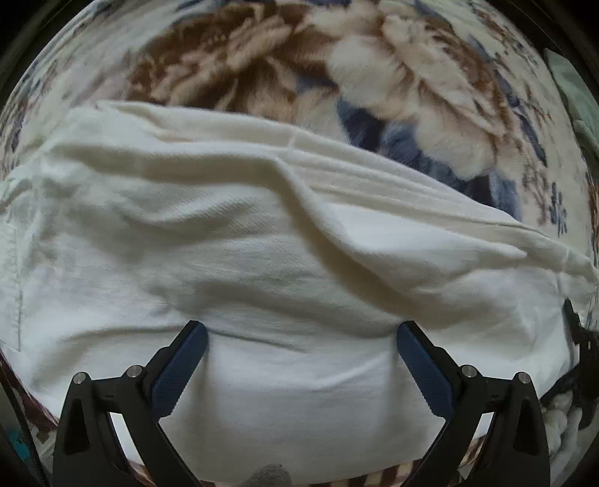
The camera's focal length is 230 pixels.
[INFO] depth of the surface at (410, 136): 13.7 cm.
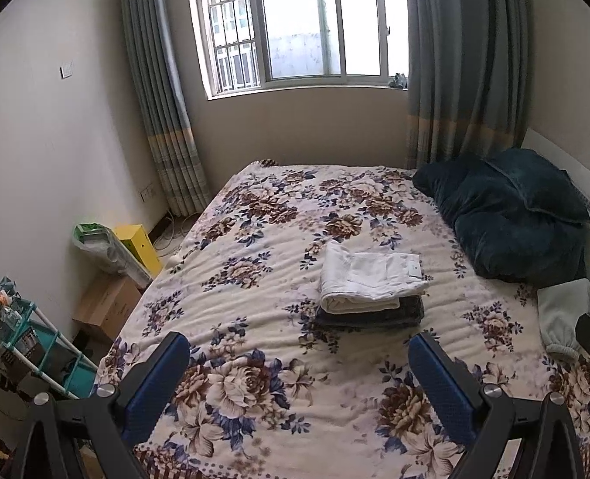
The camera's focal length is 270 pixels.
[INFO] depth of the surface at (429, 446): 45.6 cm.
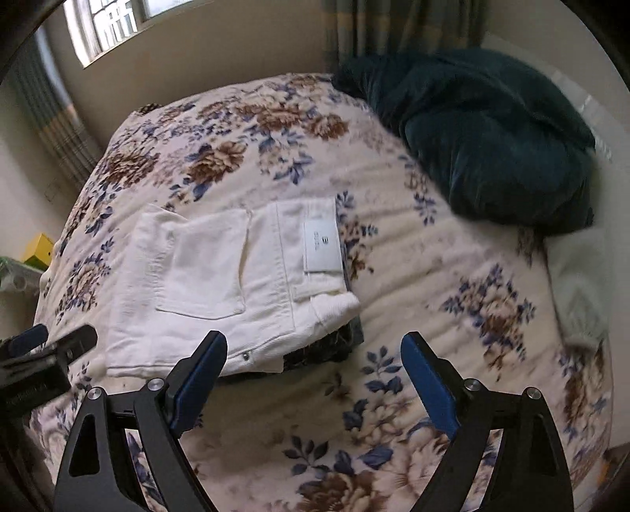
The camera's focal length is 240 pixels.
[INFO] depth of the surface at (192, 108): 76.4 cm.
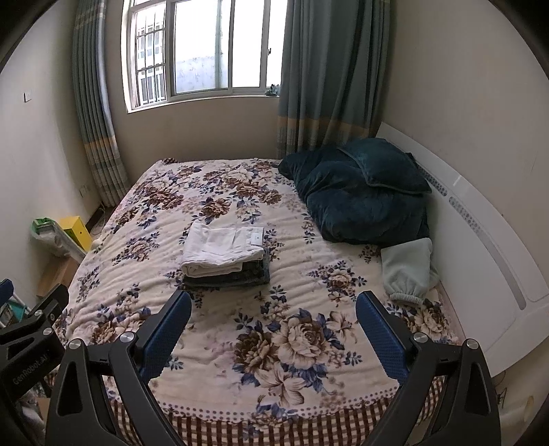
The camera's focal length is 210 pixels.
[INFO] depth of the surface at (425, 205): 102.7 cm.
